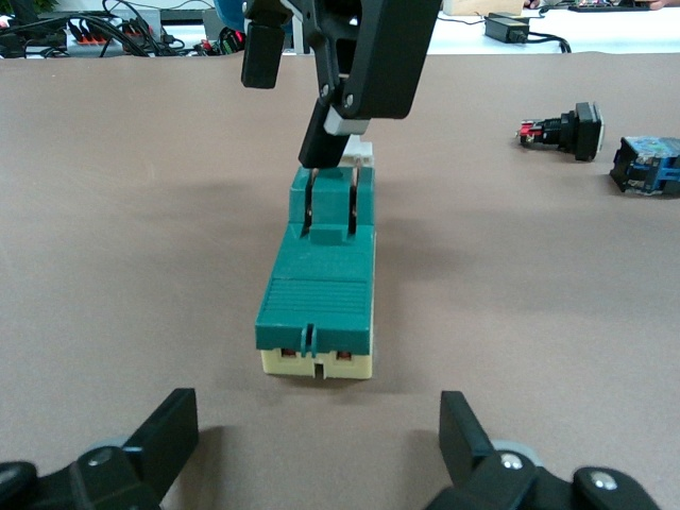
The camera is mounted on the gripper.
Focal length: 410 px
Q: does the surface at <253, 172> sit closer to the lens than the surface at <389, 402> does
Return JSON.
A: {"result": false}
Q: The surface at <259, 189> is it farther from camera than the surface at <328, 397>? Return JSON.
A: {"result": true}
Q: Camera-wise, the surface at <424, 376> or the surface at <222, 452>, which is closer? Return JSON.
A: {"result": "surface at <222, 452>"}
Q: What's the distance between the surface at <389, 402> and the load switch located at <319, 281>? Report lengths in cm. Return JSON.
A: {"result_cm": 5.4}
